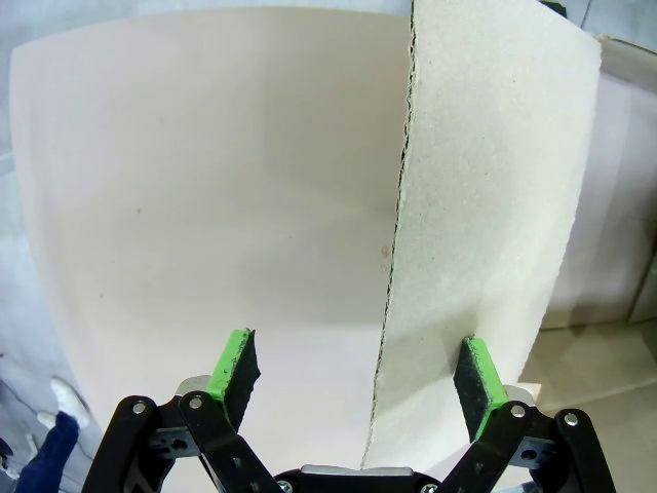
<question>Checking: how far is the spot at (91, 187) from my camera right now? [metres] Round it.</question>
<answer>0.25 m</answer>
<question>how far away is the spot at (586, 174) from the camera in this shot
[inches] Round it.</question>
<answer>10 in</answer>
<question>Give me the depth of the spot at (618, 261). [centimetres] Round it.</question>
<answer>29 cm</answer>
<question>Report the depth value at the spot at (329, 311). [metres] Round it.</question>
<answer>0.31 m</answer>
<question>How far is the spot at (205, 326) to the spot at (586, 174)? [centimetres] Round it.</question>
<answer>35 cm</answer>
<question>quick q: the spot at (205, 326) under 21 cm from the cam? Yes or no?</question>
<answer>No</answer>
